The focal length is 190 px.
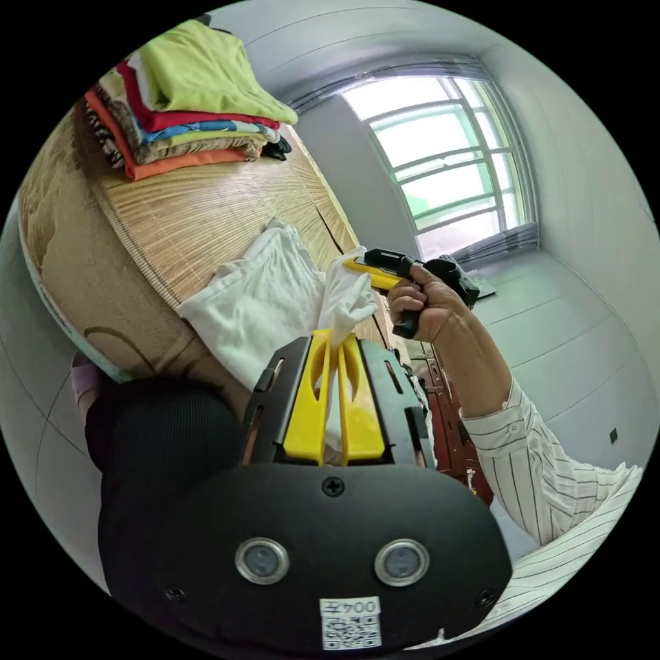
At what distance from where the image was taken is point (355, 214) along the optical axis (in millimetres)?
3757

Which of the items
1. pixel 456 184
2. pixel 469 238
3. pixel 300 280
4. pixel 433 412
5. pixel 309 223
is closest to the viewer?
pixel 300 280

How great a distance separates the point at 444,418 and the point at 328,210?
2952 mm

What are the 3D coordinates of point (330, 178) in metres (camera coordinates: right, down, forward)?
(-0.028, -3.241, 3.207)

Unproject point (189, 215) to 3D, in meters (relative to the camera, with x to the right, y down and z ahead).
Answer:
(-0.323, -0.275, 0.317)

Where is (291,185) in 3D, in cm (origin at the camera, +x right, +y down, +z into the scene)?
(-25.9, -98.2, 102.1)

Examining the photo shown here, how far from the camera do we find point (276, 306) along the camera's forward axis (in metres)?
0.518

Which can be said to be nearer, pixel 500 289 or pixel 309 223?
pixel 309 223

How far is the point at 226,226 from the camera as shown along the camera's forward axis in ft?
1.415

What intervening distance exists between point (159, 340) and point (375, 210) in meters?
4.538

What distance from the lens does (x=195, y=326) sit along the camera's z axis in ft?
0.945

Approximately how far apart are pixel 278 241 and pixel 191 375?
489 mm

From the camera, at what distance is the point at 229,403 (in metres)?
0.380

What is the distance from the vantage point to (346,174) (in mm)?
3139

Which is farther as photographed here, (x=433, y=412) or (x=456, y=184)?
(x=456, y=184)

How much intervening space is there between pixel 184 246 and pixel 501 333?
4446mm

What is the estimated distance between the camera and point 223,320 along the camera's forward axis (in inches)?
12.45

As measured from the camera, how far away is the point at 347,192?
3406 mm

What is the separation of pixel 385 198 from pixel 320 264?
3.694 metres

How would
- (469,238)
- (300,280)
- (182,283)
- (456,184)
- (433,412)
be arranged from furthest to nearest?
(469,238) → (456,184) → (433,412) → (300,280) → (182,283)

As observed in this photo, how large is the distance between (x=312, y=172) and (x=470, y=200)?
4.078 m

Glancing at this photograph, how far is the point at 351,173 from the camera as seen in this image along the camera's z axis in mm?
3122

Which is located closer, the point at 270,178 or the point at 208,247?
the point at 208,247
